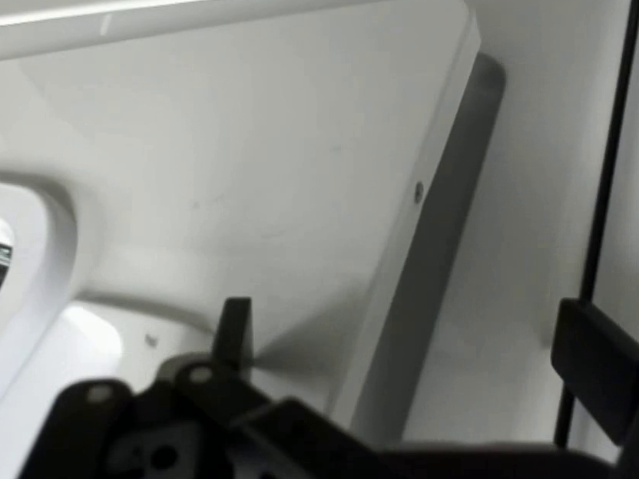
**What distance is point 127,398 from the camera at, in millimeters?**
approx. 106 mm

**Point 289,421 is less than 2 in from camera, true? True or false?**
false

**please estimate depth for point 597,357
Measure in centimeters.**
approx. 14.1 cm

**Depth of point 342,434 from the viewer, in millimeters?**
approx. 90 mm

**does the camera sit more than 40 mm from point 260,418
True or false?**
true

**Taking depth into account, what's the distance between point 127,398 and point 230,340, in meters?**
approx. 0.030 m

